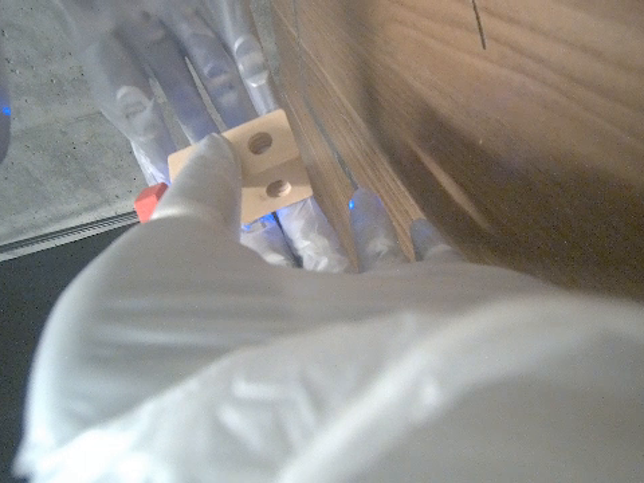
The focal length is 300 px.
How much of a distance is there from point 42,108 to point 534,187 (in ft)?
2.79

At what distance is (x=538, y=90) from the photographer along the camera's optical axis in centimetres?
11.7

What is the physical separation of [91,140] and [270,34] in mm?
451

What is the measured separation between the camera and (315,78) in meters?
0.43

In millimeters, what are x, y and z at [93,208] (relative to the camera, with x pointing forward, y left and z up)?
(791, 591, 77)

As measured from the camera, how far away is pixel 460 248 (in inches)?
7.63

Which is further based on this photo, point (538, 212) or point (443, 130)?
point (443, 130)

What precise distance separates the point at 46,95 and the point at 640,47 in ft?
2.79

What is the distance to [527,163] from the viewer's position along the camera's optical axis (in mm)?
129

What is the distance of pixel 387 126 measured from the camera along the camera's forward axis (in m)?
0.25

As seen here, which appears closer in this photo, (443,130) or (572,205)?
(572,205)

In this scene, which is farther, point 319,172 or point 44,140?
point 44,140

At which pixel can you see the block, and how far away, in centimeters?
(258, 167), 11.8 centimeters

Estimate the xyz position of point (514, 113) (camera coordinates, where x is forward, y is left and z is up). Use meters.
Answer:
(0.130, -0.084, 0.051)

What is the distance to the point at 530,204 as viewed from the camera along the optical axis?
13.3cm

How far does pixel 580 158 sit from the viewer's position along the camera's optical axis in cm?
10.8

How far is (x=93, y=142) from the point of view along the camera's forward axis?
2.263ft

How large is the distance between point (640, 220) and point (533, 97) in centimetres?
5.7
